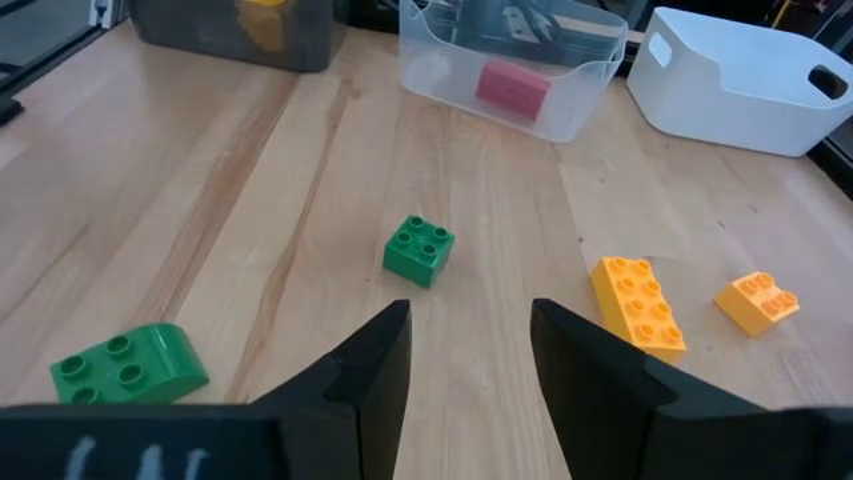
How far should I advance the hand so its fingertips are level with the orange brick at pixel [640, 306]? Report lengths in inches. Approximately 4.2 in.
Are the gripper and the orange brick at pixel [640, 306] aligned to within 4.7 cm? No.
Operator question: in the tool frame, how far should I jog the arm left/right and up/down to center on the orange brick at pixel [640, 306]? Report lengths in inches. Shift 4.0 in right and 2.2 in down.
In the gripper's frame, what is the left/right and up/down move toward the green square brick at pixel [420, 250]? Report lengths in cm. It's 1.5 cm left and 2.9 cm down.
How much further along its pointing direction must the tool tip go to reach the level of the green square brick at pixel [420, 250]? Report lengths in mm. Around 118 mm forward.
